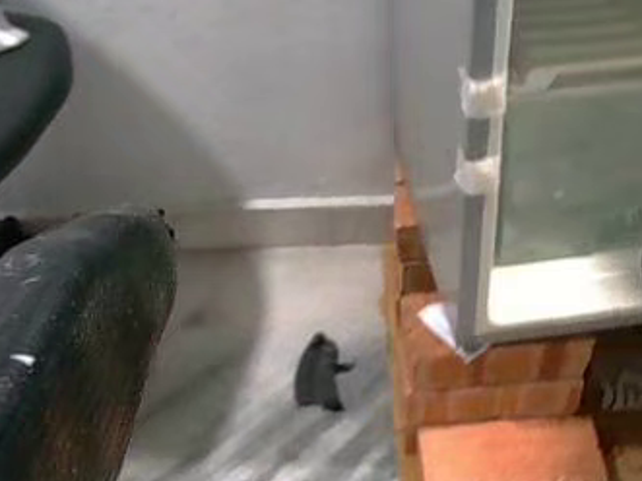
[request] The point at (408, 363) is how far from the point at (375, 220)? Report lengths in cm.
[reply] 38.5 centimetres
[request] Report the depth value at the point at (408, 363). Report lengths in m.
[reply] 0.961 metres
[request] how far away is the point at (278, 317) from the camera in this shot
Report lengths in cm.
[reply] 121.9 centimetres
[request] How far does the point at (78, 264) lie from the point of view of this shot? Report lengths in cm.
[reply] 7.8 centimetres
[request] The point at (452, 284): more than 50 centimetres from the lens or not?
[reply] Yes
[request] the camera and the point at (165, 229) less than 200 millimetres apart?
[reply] Yes
